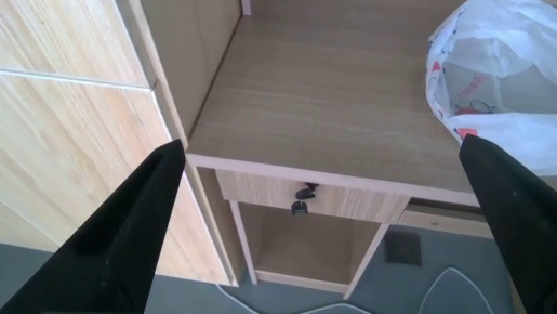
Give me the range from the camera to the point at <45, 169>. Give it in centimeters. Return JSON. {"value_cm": 60.3}
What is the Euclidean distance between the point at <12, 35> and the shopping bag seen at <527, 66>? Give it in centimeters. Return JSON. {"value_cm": 72.3}
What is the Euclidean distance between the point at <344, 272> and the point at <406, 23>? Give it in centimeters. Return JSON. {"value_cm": 63.3}
